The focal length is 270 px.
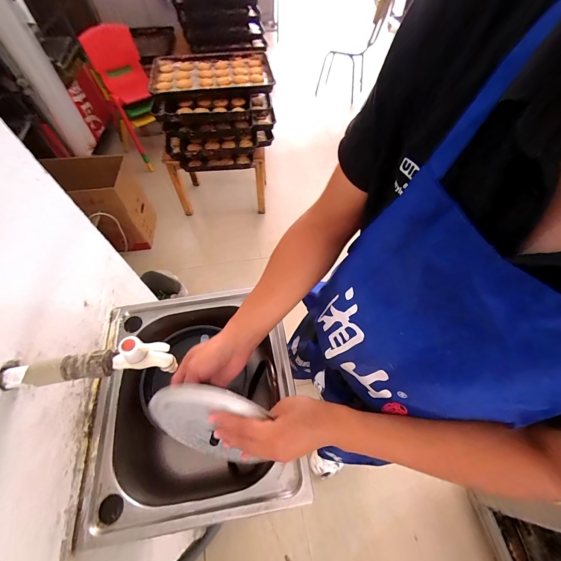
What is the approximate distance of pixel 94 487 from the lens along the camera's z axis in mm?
448

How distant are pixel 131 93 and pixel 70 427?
2.237m

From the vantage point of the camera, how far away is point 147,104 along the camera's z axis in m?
1.713

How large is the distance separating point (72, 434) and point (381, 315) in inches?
20.76

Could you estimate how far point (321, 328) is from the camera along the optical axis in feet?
1.444

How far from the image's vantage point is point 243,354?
42.8 cm

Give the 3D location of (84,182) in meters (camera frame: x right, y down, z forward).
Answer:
(-1.157, -0.577, 1.580)

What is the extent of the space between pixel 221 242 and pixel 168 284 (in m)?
0.463

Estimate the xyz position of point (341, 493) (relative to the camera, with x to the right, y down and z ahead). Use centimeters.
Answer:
(24.8, 86.1, 108.4)

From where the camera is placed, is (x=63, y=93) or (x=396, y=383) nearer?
(x=396, y=383)

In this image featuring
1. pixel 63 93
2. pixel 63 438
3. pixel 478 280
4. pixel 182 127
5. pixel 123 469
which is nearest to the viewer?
pixel 478 280

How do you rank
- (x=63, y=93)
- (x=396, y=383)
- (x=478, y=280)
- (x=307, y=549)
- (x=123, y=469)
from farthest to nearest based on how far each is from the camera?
(x=63, y=93), (x=307, y=549), (x=123, y=469), (x=396, y=383), (x=478, y=280)

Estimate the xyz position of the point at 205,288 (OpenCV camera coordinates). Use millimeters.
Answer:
(-439, 50, 1577)

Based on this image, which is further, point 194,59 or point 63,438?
point 194,59

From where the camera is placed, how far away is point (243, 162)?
1.410m

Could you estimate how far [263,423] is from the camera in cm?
35.6

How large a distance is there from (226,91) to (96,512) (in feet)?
4.940

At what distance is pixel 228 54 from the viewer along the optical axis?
4.703ft

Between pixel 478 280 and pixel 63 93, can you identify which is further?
pixel 63 93

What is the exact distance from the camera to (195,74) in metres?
1.312

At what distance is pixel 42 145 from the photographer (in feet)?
4.303

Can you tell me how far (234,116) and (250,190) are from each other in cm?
99.4

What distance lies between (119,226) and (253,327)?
53.95 inches
